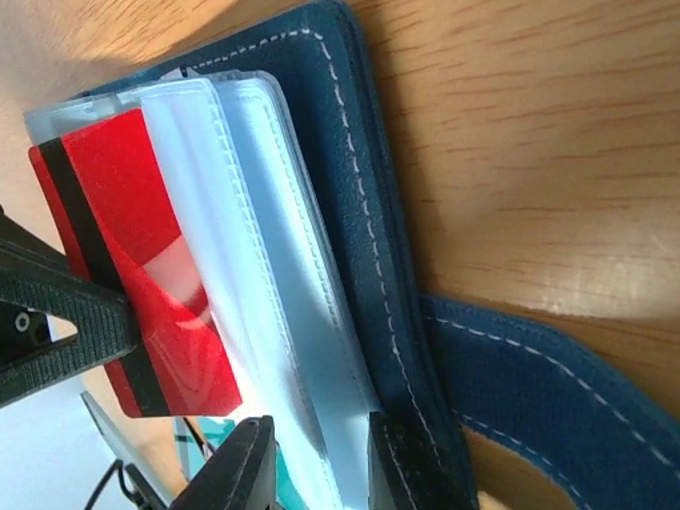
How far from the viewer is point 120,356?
0.146m

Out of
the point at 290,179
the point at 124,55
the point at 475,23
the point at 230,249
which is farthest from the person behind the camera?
the point at 124,55

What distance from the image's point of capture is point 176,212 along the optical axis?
11.9cm

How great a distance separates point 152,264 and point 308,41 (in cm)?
8.6

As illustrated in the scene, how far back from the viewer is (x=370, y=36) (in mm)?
64

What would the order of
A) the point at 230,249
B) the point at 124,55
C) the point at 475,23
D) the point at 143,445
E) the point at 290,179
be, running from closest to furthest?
the point at 475,23 → the point at 290,179 → the point at 230,249 → the point at 124,55 → the point at 143,445

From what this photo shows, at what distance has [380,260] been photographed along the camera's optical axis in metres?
0.073

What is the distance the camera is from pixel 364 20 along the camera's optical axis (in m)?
0.064

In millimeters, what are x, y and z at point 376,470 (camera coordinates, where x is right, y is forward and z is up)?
(6, 84, -35)

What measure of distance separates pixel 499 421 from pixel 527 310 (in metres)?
0.017

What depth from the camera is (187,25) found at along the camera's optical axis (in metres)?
0.095

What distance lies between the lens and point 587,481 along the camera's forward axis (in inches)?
2.48

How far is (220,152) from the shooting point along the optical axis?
8.6 centimetres

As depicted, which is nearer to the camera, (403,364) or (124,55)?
(403,364)

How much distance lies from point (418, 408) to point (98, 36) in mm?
118

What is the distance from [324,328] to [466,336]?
0.024 meters

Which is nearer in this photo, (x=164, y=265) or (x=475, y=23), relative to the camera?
(x=475, y=23)

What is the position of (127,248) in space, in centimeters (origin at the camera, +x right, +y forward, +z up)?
(-5.6, 13.6, 0.2)

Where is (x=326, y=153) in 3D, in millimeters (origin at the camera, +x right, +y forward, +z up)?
(-2, 72, 14)

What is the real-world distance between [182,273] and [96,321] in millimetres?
33

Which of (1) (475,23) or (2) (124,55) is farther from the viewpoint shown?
(2) (124,55)

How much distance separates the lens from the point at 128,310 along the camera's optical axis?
5.59 inches
